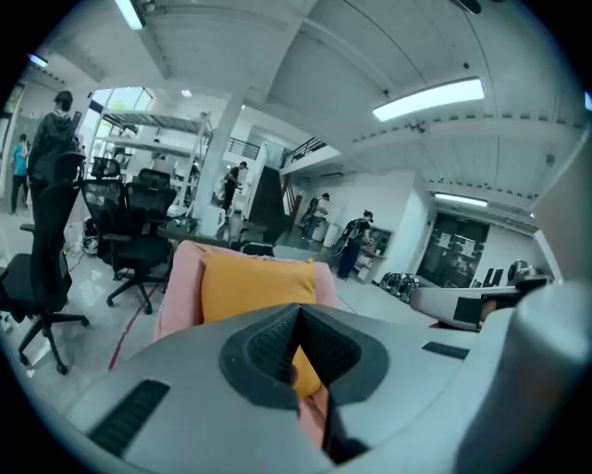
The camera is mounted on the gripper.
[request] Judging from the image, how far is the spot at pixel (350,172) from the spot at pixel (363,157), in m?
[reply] 1.38 metres.
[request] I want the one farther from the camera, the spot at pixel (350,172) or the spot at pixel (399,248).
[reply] The spot at pixel (350,172).
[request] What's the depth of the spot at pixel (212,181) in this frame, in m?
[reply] 1.90 metres.
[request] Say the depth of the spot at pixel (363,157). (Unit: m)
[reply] 2.86 metres.
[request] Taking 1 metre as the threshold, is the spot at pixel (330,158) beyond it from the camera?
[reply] Yes.
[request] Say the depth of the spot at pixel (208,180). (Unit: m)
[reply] 1.86 metres.
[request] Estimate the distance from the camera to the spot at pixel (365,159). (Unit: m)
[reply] 2.91 metres.
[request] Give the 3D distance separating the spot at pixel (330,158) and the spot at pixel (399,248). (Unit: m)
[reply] 2.80 metres.
